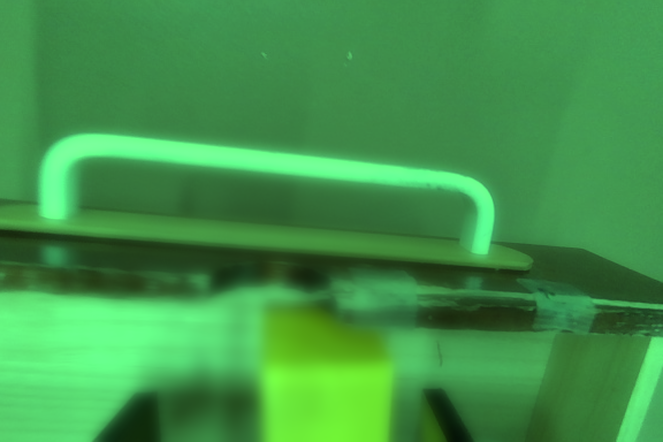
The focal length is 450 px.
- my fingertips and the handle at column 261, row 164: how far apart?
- 86 millimeters
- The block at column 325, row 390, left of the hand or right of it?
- right
